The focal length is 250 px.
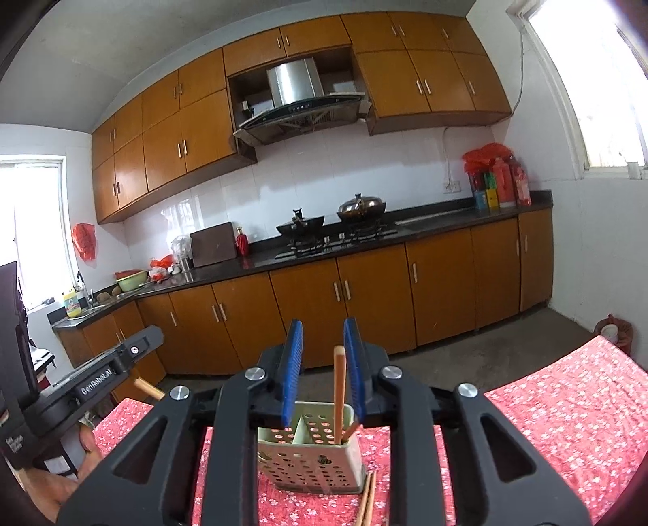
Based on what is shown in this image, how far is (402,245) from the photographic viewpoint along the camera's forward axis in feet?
4.070

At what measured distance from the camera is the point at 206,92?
4.227 ft

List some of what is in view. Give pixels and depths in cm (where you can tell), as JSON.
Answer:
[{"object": "holder", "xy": [312, 457], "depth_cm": 19.3}, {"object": "table", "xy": [567, 425]}]

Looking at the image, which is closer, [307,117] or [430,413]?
[430,413]

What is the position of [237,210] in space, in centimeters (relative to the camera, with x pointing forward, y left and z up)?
(181.4, 66.4, 40.4)

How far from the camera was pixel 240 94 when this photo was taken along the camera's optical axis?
148.9 cm

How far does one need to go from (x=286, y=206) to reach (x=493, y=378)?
172.1 centimetres

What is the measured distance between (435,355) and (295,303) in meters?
0.878

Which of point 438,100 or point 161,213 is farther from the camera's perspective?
point 161,213

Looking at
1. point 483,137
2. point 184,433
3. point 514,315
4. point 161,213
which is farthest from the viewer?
point 161,213

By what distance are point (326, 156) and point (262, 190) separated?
21.01 inches

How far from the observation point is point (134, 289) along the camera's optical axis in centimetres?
167.2

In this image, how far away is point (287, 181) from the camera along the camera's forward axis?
1.747 meters

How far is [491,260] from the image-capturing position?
121.6 centimetres

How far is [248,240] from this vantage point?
6.064ft

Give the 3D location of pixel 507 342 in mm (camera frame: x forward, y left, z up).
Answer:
(1153, -1113, -480)

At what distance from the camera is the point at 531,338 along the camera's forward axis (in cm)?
107.1

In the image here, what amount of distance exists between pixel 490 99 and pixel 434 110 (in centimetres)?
51.6
